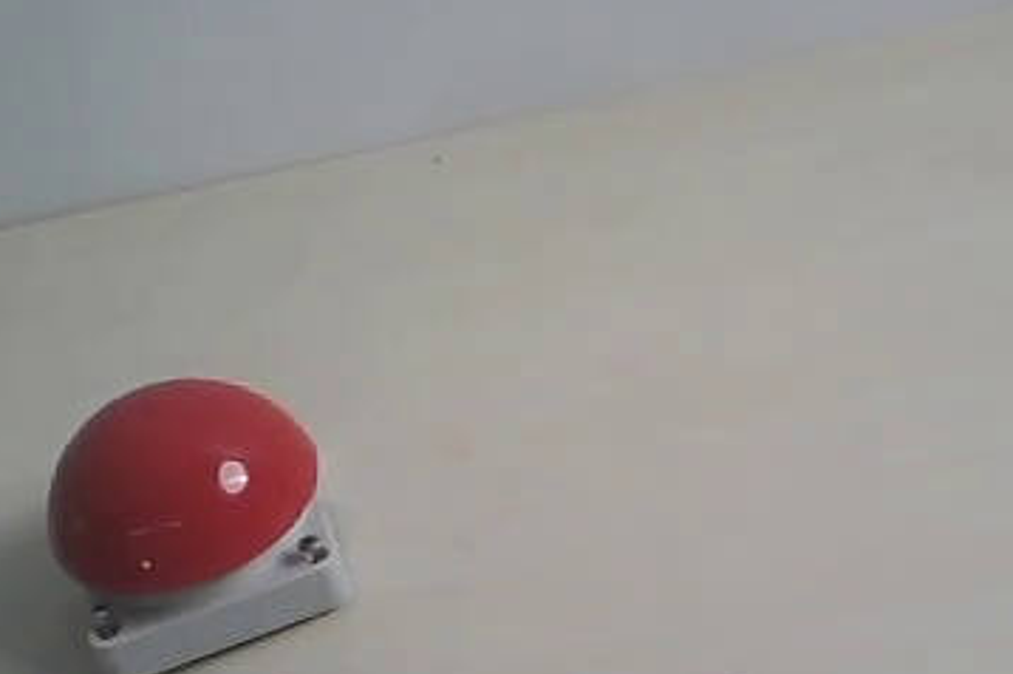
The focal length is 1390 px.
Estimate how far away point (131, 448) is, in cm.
44.8
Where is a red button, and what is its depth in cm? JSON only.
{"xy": [188, 474], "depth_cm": 44.5}
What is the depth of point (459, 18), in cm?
66.7
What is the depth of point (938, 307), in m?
0.547
